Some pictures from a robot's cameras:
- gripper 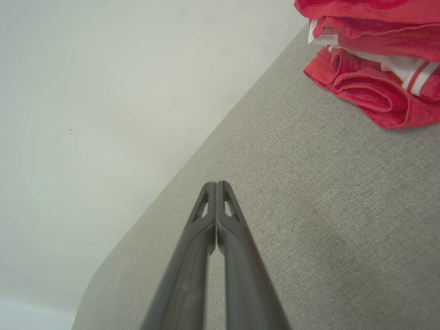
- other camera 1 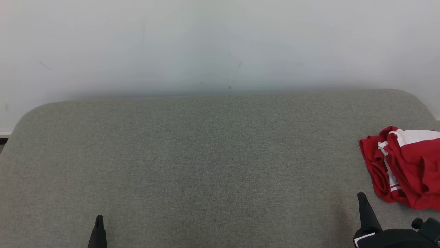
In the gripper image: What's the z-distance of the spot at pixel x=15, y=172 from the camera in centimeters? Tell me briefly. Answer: Roughly 62.6 centimetres from the viewpoint.
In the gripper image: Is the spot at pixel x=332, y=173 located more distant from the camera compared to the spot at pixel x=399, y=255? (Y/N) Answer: Y
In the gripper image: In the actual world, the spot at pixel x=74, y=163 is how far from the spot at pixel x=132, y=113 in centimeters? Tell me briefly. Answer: Around 23.0 centimetres, point to point.
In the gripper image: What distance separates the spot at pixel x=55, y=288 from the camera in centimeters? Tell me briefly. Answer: Estimated at 86.6 centimetres.
